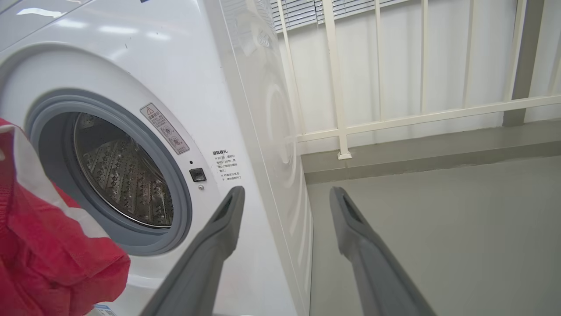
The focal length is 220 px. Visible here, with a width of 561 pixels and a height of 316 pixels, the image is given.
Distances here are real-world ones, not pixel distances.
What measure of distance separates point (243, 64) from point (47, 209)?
0.947 feet

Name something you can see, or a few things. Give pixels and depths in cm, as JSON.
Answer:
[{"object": "cream railing", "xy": [346, 127], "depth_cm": 121.1}, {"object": "raised kerb", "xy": [438, 153], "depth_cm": 108.1}]

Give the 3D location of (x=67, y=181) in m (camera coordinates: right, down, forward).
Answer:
(-0.478, 0.013, 0.471)

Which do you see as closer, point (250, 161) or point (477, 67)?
point (250, 161)

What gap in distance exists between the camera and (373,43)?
1.095 metres

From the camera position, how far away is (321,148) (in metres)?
1.371

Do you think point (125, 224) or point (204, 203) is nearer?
point (204, 203)

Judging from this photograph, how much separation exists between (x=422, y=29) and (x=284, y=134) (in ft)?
3.282

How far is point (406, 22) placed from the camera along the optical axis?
102.1cm

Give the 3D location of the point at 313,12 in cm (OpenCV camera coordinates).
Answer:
(17.7, -82.5, 106.1)

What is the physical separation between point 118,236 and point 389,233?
0.848 meters

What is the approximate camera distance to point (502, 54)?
996mm

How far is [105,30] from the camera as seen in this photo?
10.13 inches

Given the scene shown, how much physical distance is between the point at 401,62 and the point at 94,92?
4.272 ft

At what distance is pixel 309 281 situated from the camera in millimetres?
633

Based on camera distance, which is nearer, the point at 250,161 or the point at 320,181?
the point at 250,161

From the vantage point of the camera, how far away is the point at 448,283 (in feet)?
1.887

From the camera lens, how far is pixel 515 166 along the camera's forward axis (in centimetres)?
95.9
